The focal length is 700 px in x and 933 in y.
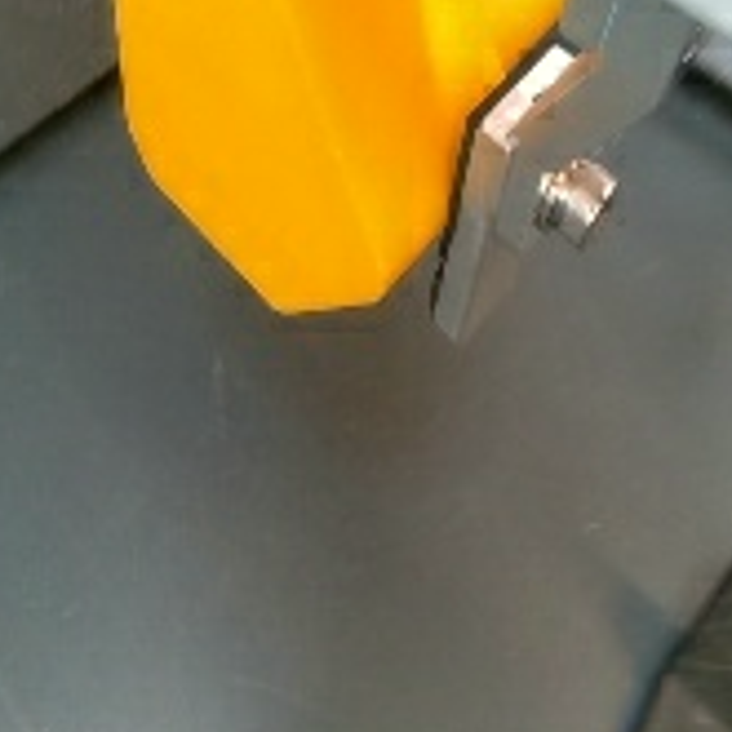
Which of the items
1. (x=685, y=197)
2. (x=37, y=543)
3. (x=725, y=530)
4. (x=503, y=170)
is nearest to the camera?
(x=503, y=170)

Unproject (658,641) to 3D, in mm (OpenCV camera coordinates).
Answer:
(67, 48, 172)

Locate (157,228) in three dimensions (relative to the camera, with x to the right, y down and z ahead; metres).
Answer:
(-0.063, -0.031, 0.205)

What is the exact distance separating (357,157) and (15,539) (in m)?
0.114

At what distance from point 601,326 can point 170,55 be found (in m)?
0.141

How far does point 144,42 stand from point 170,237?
0.091m

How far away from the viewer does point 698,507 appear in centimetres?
18.7

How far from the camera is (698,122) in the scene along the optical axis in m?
0.249

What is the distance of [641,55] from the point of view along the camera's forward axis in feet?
0.299

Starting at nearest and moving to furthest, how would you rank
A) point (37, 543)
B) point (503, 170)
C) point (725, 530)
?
point (503, 170), point (37, 543), point (725, 530)

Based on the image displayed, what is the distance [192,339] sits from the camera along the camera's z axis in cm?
19.1

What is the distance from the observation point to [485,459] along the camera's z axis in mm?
186

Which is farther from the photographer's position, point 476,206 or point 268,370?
point 268,370

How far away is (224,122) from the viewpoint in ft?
0.381

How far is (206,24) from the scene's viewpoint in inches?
4.24

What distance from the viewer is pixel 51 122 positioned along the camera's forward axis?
217mm

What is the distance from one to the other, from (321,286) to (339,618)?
6.8 centimetres

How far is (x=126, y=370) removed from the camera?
0.184 meters

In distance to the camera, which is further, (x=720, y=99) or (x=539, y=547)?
(x=720, y=99)

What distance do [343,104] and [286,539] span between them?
0.299ft

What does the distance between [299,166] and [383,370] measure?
8.7 centimetres

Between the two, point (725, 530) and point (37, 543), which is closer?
point (37, 543)

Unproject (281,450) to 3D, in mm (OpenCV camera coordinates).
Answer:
(-22, 16, 180)
